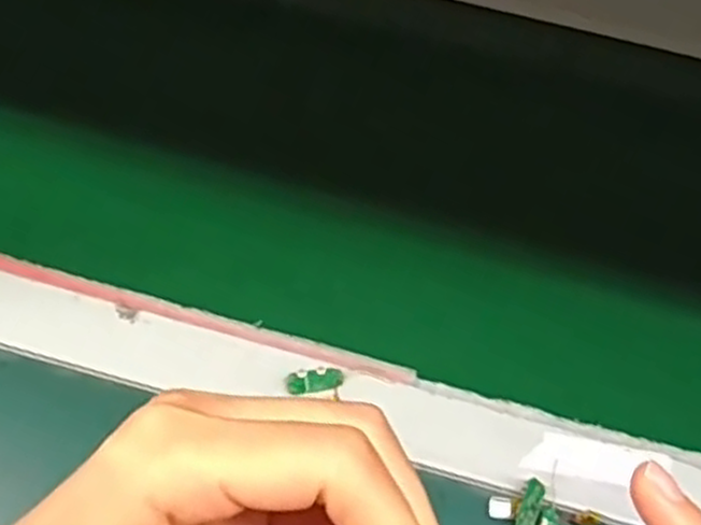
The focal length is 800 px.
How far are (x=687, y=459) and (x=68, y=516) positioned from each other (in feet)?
1.097

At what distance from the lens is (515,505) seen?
1.276 feet

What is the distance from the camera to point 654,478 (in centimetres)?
17.6

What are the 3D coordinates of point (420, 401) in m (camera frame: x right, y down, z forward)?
(0.039, 0.073, 0.423)

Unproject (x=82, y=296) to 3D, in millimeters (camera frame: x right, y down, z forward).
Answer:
(-144, 18, 455)

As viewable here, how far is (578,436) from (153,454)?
292mm

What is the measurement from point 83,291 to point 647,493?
0.354 m

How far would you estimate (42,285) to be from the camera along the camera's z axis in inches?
17.95

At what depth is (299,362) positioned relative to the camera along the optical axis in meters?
0.431

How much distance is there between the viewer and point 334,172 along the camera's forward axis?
109.0 centimetres

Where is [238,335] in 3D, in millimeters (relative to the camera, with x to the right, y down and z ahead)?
(-59, 39, 445)

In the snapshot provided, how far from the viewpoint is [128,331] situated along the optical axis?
0.445 metres

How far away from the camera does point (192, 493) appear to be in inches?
6.78

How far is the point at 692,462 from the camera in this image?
1.331 ft

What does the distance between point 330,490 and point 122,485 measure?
0.043 metres

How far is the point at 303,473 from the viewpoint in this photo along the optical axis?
0.563ft
